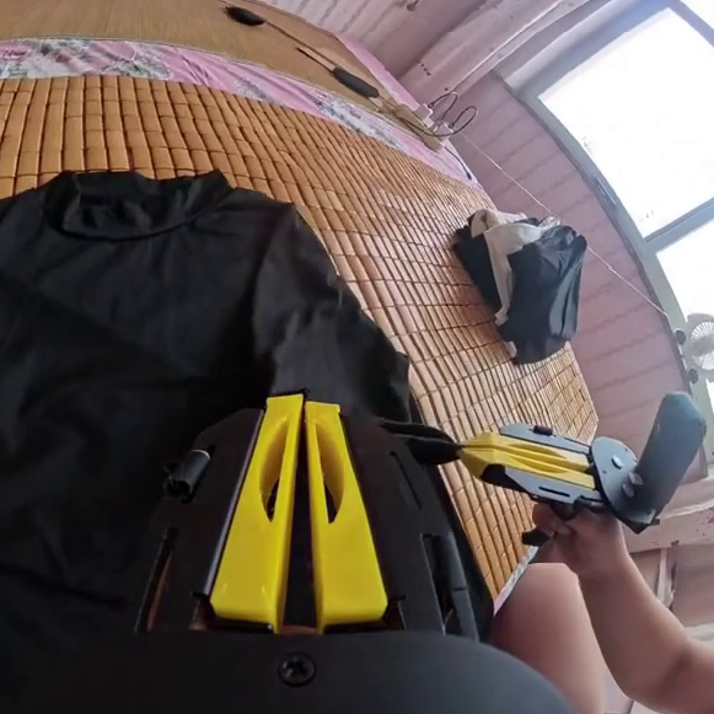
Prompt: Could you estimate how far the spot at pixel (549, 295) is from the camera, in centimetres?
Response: The depth is 58.4 centimetres.

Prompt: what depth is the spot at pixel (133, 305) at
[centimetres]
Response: It's roughly 23.6 centimetres from the lens.

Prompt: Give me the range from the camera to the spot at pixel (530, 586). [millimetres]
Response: The camera is 442 millimetres from the spot at pixel (530, 586).

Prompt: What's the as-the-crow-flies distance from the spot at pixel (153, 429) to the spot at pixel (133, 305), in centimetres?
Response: Best guess: 10.4 centimetres.

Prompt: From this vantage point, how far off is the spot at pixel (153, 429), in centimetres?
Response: About 20.7 centimetres.

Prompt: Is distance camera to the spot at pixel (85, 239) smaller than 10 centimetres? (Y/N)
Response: N

